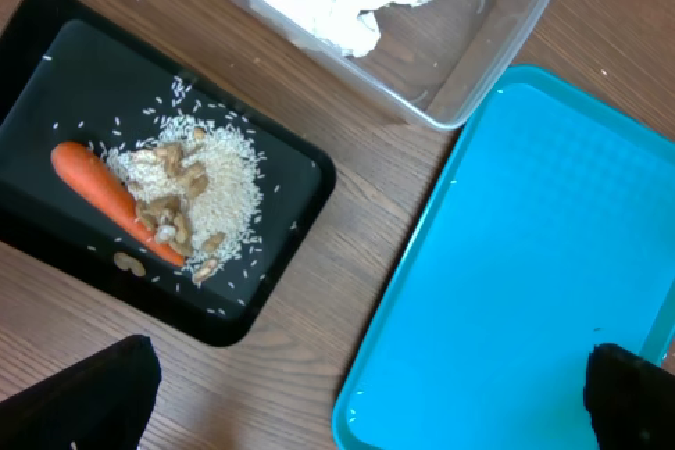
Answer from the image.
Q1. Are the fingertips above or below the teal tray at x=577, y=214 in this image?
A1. Below.

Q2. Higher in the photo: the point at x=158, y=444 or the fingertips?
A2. The fingertips.

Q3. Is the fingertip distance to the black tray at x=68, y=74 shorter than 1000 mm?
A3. Yes.

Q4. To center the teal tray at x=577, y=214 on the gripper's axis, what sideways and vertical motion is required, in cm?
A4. Right 20.5 cm, down 14.1 cm.

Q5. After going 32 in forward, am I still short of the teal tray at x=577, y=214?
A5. No.

